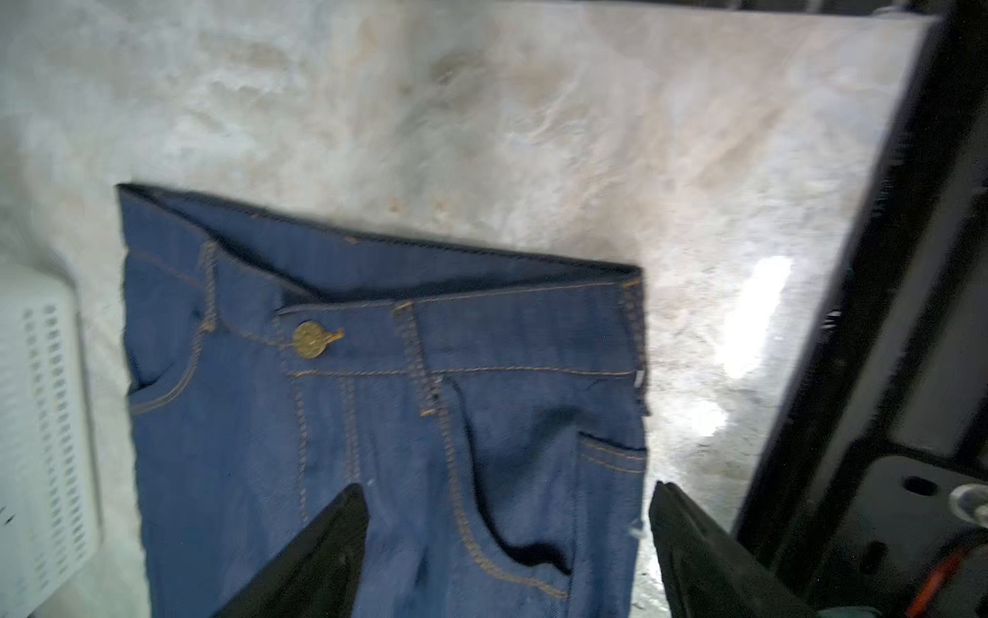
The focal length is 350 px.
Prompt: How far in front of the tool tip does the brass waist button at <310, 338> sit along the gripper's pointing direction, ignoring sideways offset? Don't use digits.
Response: One hundred fourteen millimetres

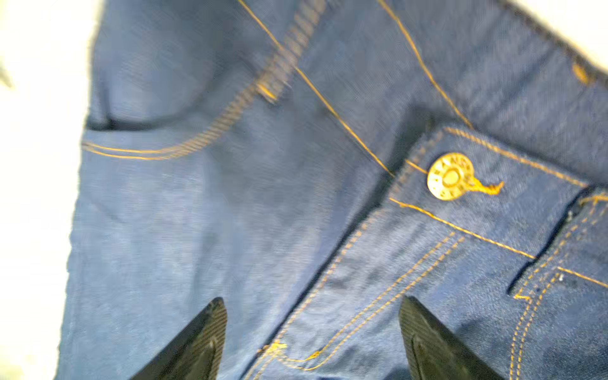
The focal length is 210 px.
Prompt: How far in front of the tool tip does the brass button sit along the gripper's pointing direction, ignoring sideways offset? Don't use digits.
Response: Thirty-five millimetres

